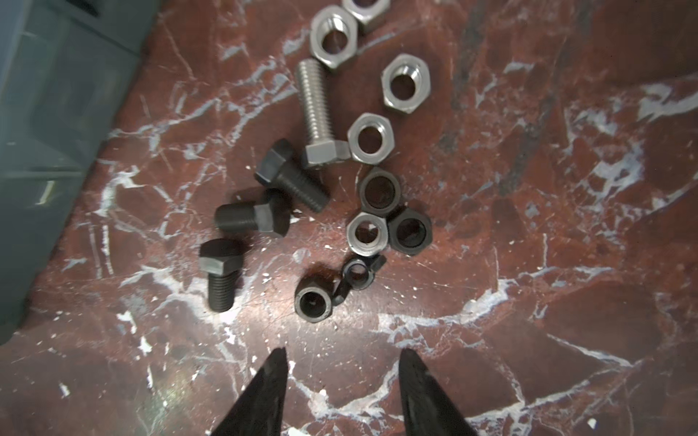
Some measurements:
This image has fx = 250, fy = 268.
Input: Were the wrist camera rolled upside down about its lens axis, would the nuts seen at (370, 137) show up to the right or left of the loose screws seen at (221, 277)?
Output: Left.
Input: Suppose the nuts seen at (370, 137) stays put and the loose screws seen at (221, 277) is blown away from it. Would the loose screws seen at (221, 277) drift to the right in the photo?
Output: No.
